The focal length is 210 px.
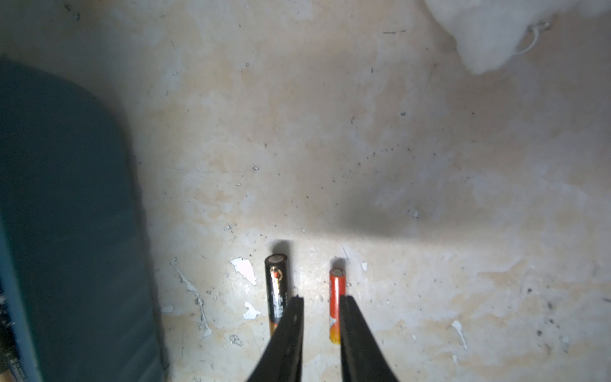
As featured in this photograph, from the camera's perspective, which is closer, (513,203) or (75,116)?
(75,116)

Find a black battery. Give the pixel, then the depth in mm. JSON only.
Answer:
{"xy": [277, 290], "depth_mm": 126}

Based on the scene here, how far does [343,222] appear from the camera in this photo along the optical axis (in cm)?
13.2

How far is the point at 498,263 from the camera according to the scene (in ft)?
0.426

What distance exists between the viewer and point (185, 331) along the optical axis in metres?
0.149

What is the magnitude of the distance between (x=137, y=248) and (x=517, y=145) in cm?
22.9

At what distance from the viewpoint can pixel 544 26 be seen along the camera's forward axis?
0.112 metres

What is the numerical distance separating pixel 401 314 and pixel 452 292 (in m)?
0.034

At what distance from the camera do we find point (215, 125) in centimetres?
13.0

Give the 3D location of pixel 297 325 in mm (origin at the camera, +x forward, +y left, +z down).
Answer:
(76, 5, 45)

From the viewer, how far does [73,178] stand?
0.095 m

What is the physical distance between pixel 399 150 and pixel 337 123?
39 millimetres

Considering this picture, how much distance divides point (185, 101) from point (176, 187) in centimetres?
5.0

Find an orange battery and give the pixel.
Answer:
(336, 297)

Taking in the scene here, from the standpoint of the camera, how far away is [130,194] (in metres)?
0.128

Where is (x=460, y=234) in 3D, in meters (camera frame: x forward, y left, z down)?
(0.129, -0.090, 0.026)

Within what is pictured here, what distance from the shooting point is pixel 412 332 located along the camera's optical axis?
0.454 feet
